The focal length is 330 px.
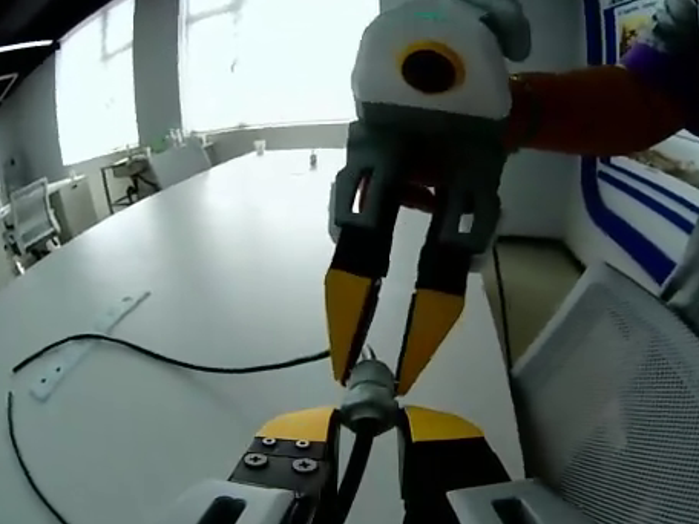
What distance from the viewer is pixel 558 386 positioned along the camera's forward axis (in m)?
0.26

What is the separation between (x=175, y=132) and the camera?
8.691 ft

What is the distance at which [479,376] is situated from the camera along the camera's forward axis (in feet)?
1.10

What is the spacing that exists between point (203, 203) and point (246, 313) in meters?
0.70

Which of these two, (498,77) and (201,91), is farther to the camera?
(201,91)

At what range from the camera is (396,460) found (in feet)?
0.83

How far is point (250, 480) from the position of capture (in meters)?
0.06

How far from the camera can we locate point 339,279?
0.469 feet

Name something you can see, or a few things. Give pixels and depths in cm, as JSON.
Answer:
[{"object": "gland", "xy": [367, 399], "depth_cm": 11.2}]

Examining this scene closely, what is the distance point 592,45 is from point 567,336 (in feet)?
7.54

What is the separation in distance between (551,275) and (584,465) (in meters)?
2.27

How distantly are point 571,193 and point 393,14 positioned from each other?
107.42 inches

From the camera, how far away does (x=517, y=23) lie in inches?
4.14

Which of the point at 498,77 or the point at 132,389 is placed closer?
the point at 498,77

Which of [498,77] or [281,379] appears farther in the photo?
[281,379]

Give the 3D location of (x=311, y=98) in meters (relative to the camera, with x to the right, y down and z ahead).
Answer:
(-0.308, -1.279, 2.324)

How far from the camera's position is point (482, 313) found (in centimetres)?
43.7

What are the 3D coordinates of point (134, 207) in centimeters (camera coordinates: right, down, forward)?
(-82.3, -20.6, 103.4)
